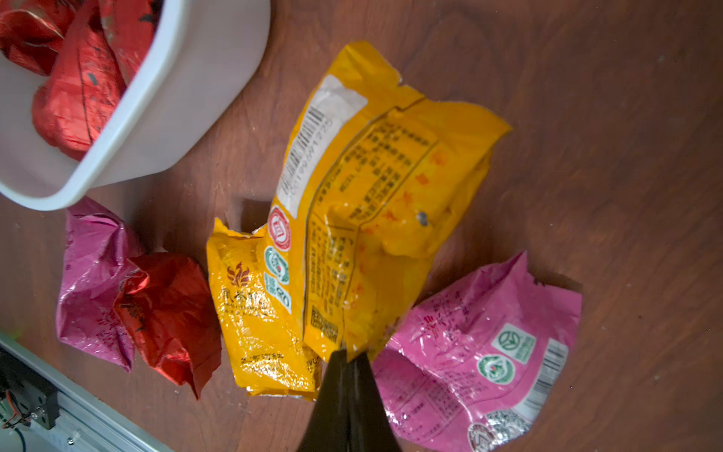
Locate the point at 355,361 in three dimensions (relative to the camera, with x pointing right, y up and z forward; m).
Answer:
(0.001, -0.042, 0.083)

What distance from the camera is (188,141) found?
0.139 meters

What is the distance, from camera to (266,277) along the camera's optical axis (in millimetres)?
110

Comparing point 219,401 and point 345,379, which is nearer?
point 345,379

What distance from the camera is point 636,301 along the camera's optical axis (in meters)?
0.115

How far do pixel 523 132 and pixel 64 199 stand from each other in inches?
7.82

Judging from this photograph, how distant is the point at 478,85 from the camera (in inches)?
4.32

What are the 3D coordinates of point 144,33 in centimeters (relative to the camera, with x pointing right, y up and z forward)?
(-7.6, 6.5, 9.3)

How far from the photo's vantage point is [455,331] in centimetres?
10.8

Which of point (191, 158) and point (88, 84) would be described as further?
point (191, 158)

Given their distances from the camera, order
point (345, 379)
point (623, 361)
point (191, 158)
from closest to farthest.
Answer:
point (345, 379) < point (623, 361) < point (191, 158)

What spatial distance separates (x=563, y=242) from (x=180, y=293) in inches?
8.54

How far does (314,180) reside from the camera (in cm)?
7.4

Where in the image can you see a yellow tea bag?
(375, 187)

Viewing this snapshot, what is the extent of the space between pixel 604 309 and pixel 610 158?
66 mm

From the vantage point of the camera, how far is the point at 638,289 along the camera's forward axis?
0.113 m

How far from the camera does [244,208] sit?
0.160m

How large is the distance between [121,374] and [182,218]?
0.200 meters
